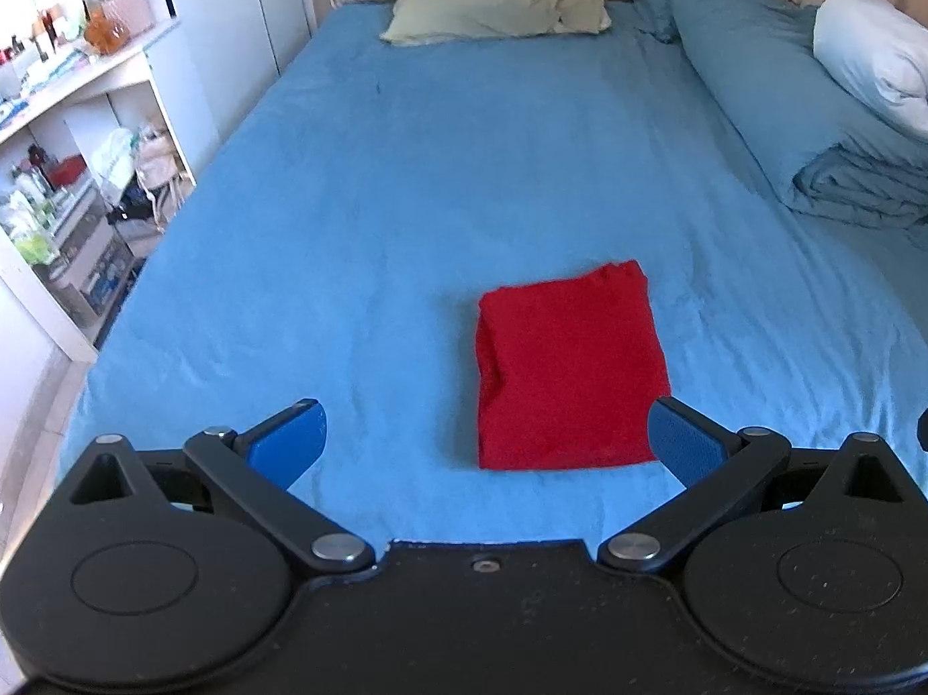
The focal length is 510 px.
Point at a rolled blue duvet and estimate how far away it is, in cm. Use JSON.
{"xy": [822, 119], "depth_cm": 71.1}
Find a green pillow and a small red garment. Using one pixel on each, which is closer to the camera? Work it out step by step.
Green pillow: at (500, 5), depth ≈ 130.4 cm
Small red garment: at (567, 367), depth ≈ 58.9 cm
Depths: 58.9 < 130.4
Closer: small red garment
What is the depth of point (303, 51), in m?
1.271
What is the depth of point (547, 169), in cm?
87.8
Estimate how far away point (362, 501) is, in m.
0.497
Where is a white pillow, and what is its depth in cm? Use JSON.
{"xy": [896, 72], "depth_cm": 62.4}
